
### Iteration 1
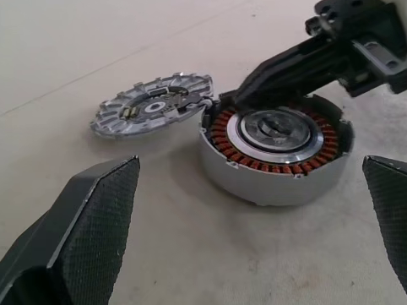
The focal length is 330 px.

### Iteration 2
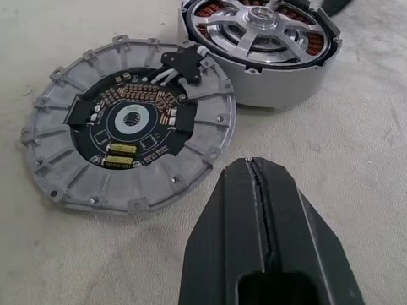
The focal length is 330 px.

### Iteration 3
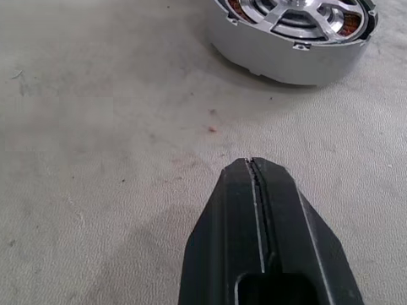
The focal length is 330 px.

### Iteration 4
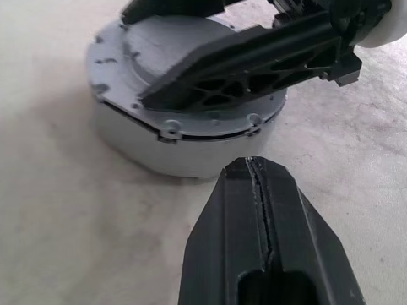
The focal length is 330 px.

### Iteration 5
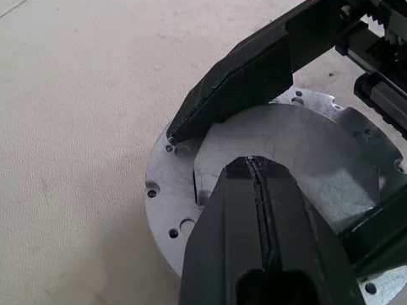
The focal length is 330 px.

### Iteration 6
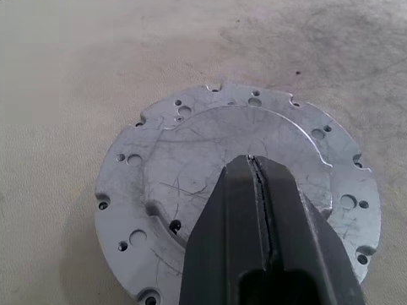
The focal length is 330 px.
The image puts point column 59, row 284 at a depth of 10.6 cm.
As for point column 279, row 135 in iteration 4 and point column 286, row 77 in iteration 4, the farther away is point column 279, row 135 in iteration 4.
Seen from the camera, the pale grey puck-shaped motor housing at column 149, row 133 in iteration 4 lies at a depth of 11.4 cm.
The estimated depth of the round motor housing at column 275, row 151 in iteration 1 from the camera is 18.1 cm.
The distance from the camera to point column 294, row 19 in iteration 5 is 10.2 cm.
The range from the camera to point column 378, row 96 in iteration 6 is 15.1 cm.
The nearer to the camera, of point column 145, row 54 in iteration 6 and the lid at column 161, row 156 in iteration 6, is the lid at column 161, row 156 in iteration 6.
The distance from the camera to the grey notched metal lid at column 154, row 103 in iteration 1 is 23.9 cm.
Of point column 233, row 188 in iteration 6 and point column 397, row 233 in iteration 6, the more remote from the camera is point column 397, row 233 in iteration 6.
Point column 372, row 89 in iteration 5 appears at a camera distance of 10.7 cm.
